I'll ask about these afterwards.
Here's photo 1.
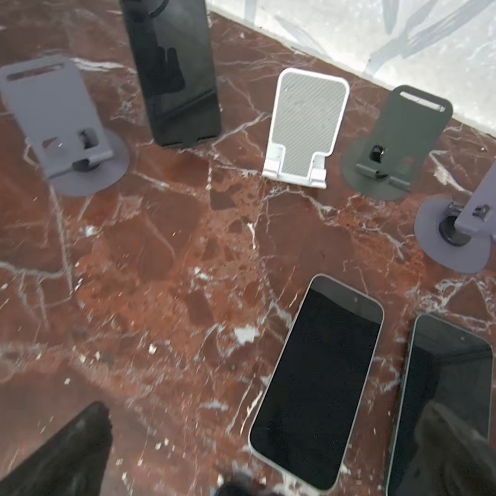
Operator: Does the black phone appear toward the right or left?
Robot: right
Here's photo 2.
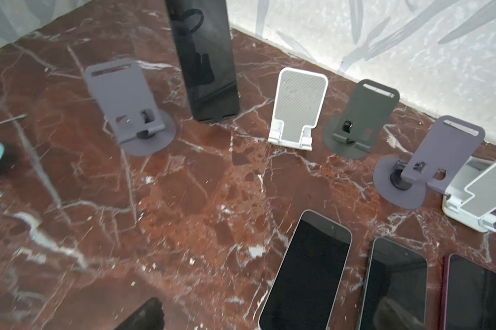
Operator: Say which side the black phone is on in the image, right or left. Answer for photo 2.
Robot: right
